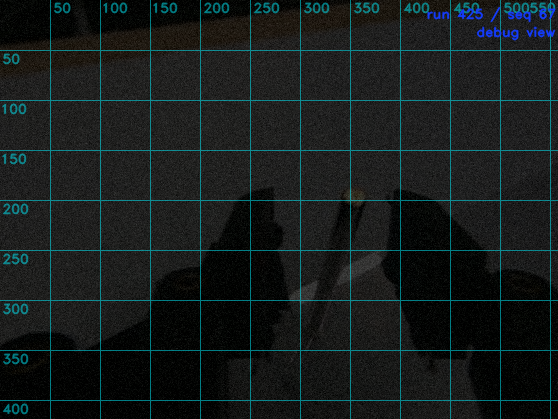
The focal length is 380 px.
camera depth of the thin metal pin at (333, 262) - 96mm
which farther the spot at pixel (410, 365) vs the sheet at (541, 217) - the sheet at (541, 217)
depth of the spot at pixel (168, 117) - 214mm
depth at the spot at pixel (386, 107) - 243mm
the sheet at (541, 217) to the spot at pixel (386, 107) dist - 111mm
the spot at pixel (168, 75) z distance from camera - 242mm
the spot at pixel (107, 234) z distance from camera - 159mm
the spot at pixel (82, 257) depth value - 151mm
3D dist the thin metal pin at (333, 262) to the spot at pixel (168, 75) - 195mm
